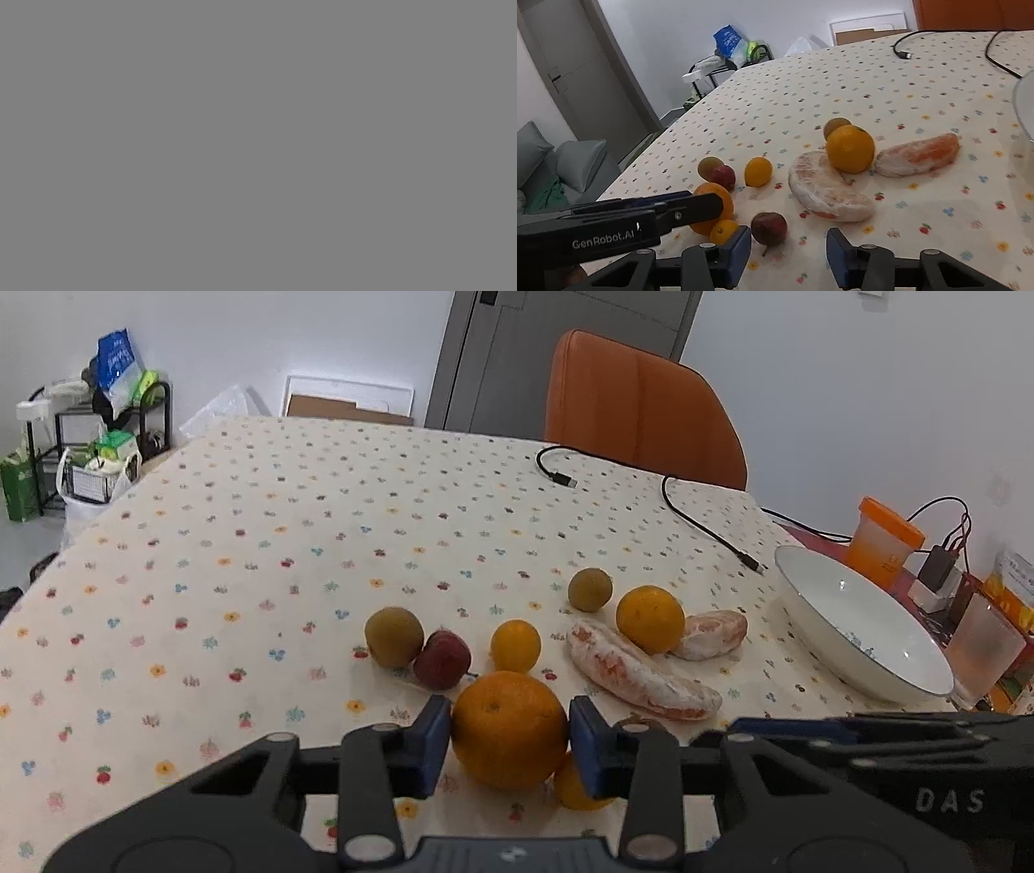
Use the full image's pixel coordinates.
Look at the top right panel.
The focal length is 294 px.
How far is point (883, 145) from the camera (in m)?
0.247
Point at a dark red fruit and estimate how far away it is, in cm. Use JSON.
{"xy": [768, 227], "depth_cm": 19.3}
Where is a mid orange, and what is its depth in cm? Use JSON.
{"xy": [850, 148], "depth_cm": 21.5}
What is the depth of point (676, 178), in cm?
32.7
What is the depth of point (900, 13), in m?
1.408
